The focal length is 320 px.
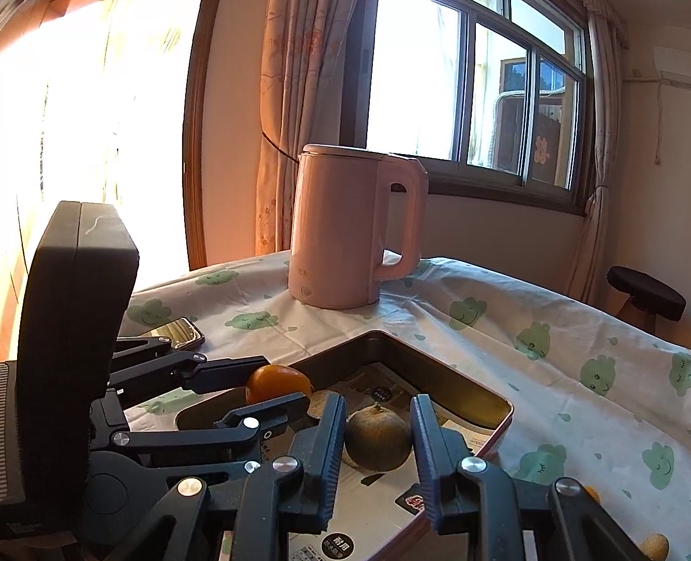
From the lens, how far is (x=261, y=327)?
0.379 m

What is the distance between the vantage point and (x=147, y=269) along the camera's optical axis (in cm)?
100.1

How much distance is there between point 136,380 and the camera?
0.423ft

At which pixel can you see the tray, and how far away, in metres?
(495, 404), 0.205 metres

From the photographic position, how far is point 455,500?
61 mm

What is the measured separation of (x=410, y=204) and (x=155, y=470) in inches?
14.53

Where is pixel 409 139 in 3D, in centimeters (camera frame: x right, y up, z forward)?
(26.4, 62.4, 128.0)

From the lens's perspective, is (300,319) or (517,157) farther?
(517,157)

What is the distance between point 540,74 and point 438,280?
189.2 cm

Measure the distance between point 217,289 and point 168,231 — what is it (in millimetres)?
743

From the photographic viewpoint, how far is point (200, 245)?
40.79 inches

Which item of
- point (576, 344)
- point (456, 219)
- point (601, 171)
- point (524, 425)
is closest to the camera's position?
point (524, 425)

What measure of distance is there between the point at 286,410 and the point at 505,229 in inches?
65.33

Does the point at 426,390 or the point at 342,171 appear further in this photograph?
the point at 342,171

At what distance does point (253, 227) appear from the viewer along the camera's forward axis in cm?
105.8

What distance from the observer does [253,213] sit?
1.040 metres

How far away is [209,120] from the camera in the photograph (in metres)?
0.888

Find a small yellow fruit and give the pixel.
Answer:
[653, 546]

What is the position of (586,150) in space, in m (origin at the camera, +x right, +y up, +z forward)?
(1.622, 0.986, 1.607)

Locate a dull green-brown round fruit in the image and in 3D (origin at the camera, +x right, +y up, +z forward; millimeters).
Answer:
(378, 442), at (11, -55, 98)
